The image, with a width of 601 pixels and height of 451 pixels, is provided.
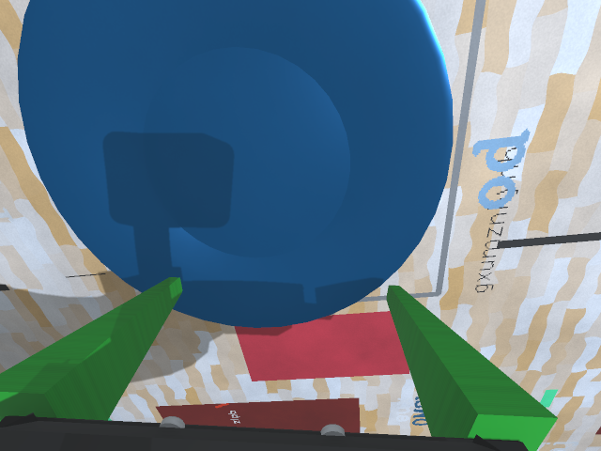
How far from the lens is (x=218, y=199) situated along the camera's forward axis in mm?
129

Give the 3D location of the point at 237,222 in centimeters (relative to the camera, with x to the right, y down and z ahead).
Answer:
(-3.4, -0.2, 13.4)

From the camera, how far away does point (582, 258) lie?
0.142 meters

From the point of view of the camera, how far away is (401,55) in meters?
0.090

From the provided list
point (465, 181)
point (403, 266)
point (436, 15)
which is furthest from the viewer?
point (403, 266)

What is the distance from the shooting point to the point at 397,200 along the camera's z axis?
0.116 metres

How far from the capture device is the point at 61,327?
17.8cm

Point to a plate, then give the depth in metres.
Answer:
[240,144], 0.116 metres

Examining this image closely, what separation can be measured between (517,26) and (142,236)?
0.626 ft

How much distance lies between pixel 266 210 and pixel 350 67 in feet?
0.242

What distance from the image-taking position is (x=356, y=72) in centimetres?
9.8

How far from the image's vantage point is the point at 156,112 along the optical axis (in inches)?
4.39

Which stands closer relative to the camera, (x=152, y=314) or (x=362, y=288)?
(x=152, y=314)

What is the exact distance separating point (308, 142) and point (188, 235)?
0.082 m

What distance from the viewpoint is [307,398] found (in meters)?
0.206

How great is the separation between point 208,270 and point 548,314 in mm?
214

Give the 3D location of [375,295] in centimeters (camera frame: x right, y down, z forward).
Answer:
(4.7, 4.4, 15.8)

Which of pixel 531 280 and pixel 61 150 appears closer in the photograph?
pixel 61 150
